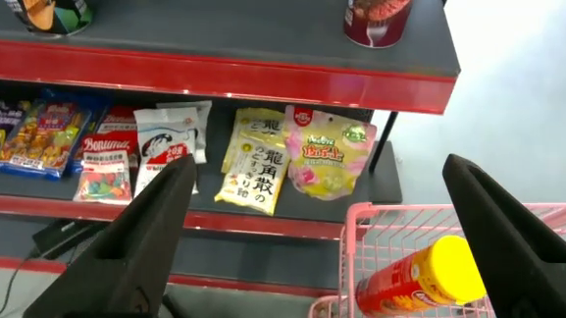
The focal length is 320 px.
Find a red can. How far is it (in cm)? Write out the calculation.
Location: (376, 18)
Edge pixels: (343, 24), (405, 24)
Span in pixels = 405 − 343 = 62 px
Actual span ≈ 6.1 cm
Distance from the camera = focal length × actual span ÷ span in pixels = 320 × 6.1 ÷ 62 = 31.5 cm
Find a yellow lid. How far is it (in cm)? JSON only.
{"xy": [452, 263], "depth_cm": 33.8}
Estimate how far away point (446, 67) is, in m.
0.32
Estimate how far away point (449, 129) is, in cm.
154.9
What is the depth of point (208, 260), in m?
1.05
